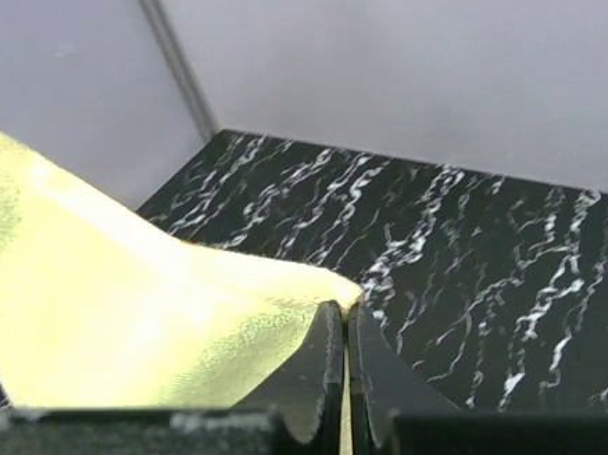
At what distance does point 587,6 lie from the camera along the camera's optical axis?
0.598 m

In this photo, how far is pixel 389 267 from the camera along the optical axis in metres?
0.756

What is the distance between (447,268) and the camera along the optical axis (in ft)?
2.381

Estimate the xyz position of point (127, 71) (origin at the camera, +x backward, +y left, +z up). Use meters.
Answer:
(-0.999, 0.311, 0.276)

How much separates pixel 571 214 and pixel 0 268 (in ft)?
2.314

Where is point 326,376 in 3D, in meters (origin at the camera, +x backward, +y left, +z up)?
(-0.093, -0.004, -0.026)

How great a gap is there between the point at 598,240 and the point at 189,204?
0.667 metres

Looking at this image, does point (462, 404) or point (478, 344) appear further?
point (478, 344)

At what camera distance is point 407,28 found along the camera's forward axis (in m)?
0.753

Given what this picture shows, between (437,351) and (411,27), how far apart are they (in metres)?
0.440

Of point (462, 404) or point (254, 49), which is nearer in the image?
point (462, 404)

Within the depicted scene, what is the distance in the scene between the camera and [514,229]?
2.441 ft

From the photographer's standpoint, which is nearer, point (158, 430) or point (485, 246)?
point (158, 430)

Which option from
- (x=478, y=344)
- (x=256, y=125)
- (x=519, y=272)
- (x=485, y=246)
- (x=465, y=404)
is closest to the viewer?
(x=465, y=404)

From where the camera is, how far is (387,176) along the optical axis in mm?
900

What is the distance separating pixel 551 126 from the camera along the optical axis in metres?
0.731

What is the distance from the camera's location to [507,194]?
0.796 metres

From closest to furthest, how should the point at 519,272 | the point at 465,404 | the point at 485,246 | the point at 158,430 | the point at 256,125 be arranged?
the point at 158,430 < the point at 465,404 < the point at 519,272 < the point at 485,246 < the point at 256,125

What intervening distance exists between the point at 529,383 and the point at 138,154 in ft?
2.627

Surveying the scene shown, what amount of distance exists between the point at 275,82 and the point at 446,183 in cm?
35.6

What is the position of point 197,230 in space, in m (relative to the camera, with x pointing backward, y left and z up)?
(-0.928, 0.175, -0.007)

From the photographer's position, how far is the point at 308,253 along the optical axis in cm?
81.8

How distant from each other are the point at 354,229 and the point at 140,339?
64.9cm
